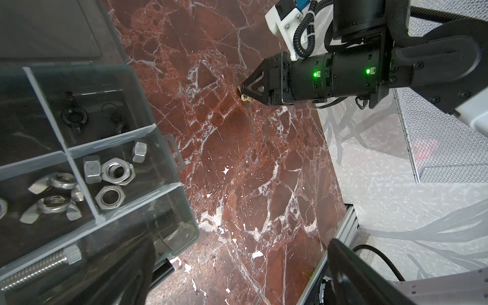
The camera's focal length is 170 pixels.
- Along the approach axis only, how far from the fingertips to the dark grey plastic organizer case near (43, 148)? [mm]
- Roughly 90mm.
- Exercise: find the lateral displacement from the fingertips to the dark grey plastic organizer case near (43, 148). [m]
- Close to 0.192m to the left.
